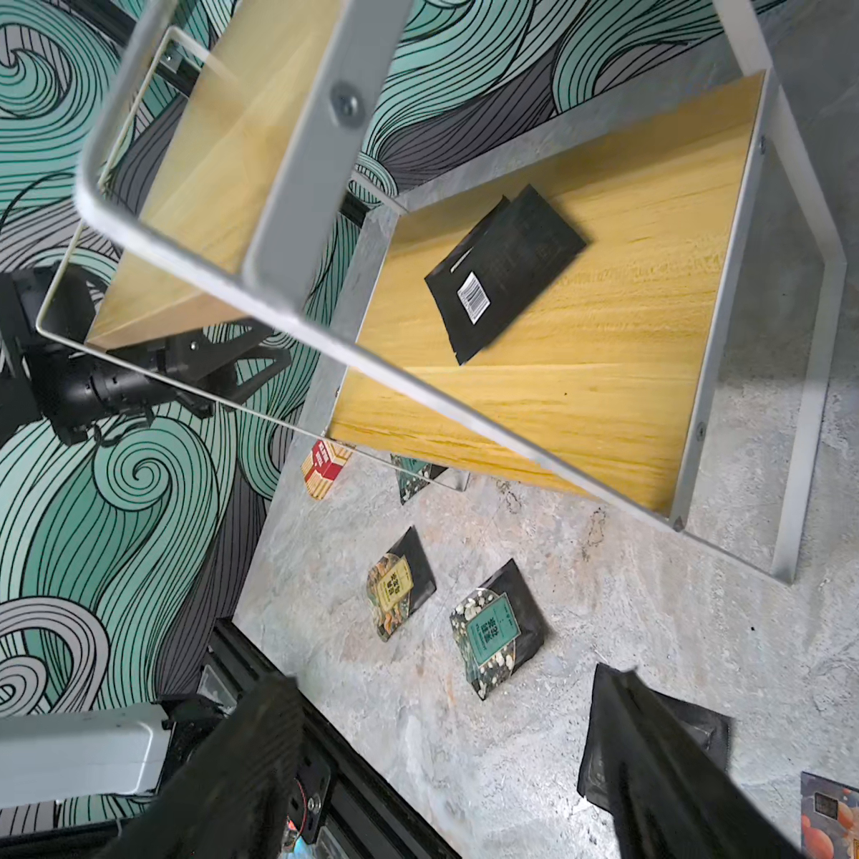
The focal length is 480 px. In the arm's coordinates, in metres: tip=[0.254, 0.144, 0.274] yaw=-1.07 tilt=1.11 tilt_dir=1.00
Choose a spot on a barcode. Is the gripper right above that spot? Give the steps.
Barcode: at (476, 302)
Where the gripper would land: (777, 685)
Error right in the picture ~ -0.072 m
Error up in the picture ~ 0.193 m
Picture right, in the arm's axes = (cos(yaw), sin(yaw)) = (cos(-1.07), sin(-1.07)) = (0.480, -0.877)
Picture up, in the arm's axes = (-sin(yaw), cos(yaw)) = (0.877, 0.480)
Move = error right * picture right + error up * picture up = -0.072 * (0.480, -0.877) + 0.193 * (0.877, 0.480) = (0.135, 0.156) m
Goal = tip + move = (0.254, 0.144) + (0.135, 0.156) = (0.389, 0.300) m
Distance to move = sqrt(0.135**2 + 0.156**2) = 0.206 m
Lined up (within 0.02 m)? 0.206 >= 0.02, so no
